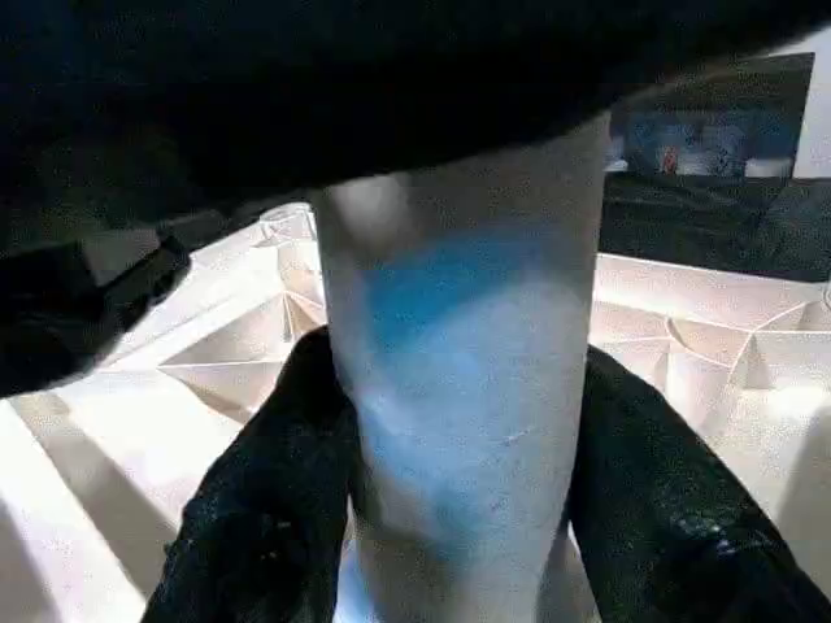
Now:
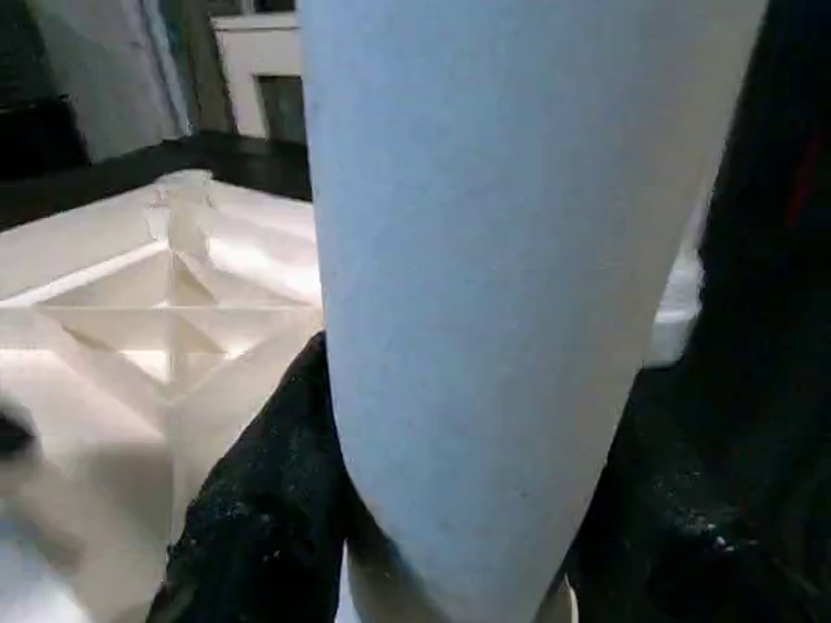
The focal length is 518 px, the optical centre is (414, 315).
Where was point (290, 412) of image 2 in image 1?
on the gripper
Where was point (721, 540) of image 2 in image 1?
on the gripper
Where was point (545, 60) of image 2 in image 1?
out of view
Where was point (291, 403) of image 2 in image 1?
on the gripper
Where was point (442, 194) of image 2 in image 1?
out of view
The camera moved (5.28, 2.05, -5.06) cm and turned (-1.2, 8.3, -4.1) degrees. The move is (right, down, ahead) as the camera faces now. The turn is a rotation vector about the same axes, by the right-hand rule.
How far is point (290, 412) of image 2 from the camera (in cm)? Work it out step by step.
Match in image 1: it moves with the camera, so can't triangulate
Depth by eye ≈ 7.5 cm
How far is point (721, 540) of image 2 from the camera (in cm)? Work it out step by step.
Match in image 1: it moves with the camera, so can't triangulate
Depth by eye ≈ 5.8 cm
